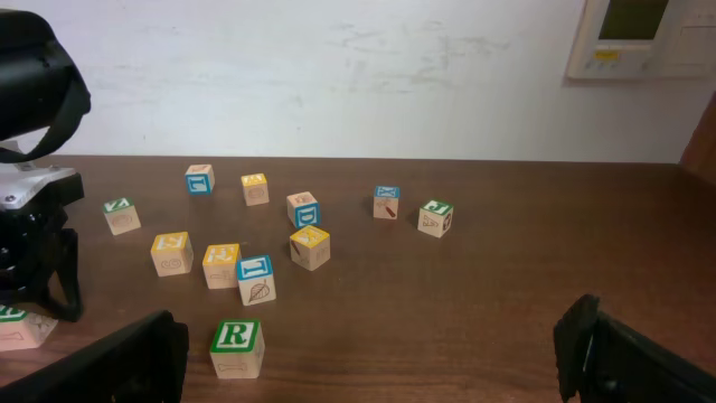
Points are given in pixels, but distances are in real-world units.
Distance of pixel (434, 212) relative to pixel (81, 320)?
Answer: 359 millimeters.
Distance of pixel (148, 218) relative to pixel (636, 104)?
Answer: 749 millimeters.
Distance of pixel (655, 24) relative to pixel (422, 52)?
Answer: 332 millimeters.
